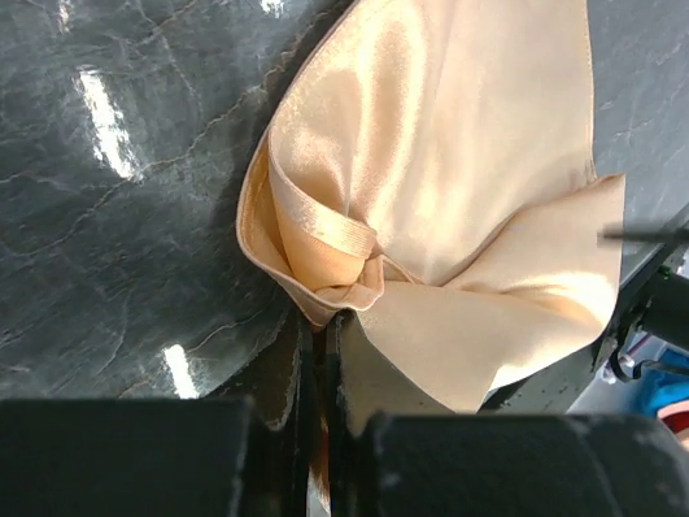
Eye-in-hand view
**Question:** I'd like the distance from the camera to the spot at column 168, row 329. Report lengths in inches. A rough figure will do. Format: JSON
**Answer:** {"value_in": 5}

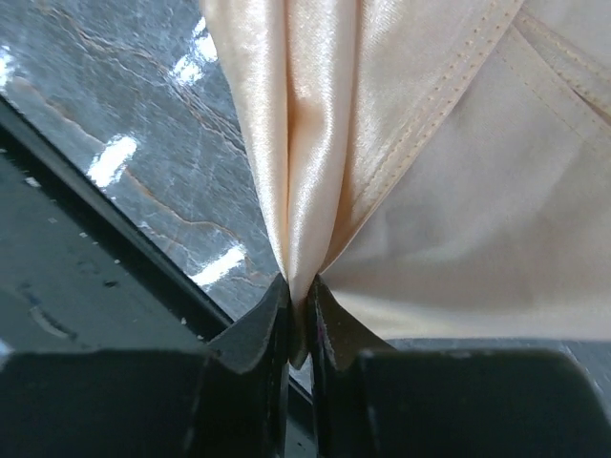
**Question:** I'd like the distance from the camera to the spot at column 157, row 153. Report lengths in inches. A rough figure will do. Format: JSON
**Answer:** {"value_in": 6}

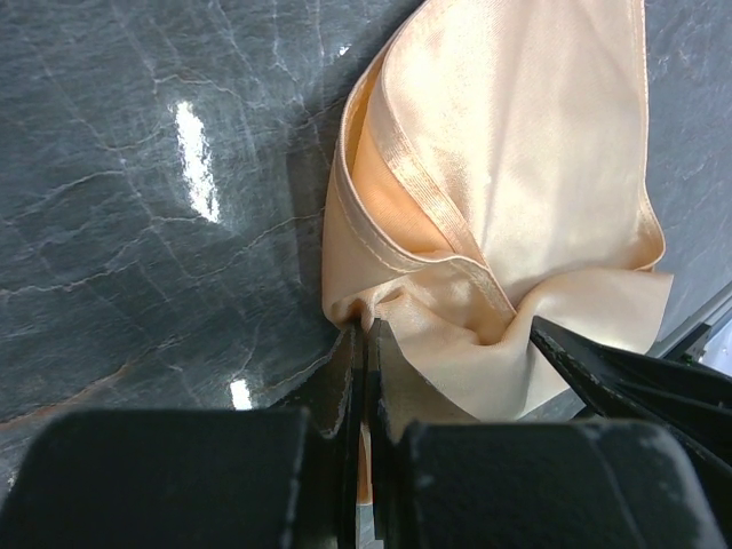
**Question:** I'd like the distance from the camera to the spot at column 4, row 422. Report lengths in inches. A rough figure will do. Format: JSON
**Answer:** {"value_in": 4}

